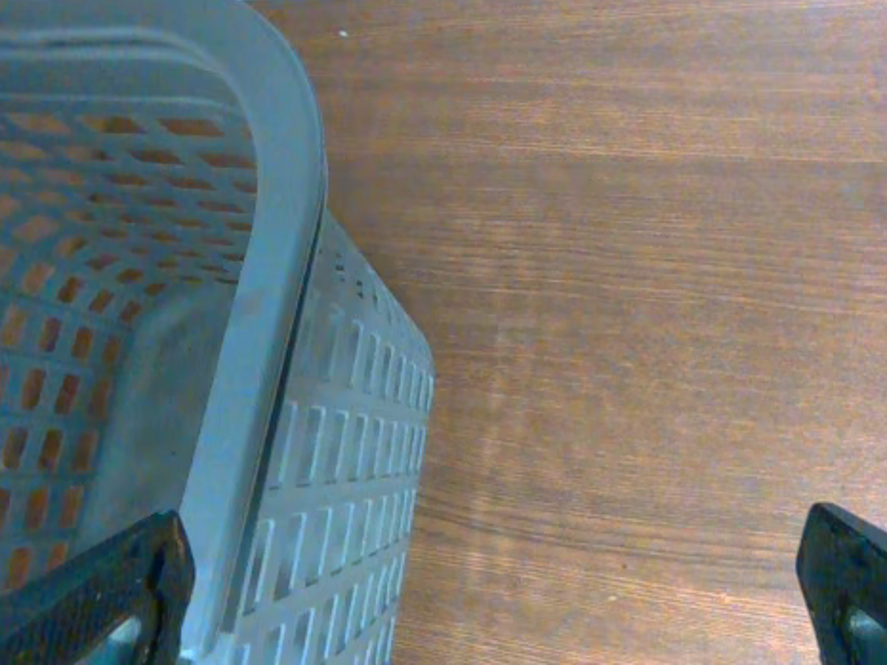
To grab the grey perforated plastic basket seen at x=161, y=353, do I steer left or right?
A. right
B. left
B
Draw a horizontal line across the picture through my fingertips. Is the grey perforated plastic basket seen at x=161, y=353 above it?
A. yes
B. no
A
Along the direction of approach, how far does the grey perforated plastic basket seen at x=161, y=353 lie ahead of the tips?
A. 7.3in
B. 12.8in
B
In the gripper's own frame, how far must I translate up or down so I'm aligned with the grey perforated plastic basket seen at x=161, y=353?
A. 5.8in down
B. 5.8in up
A
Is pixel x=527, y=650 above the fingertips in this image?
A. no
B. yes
A
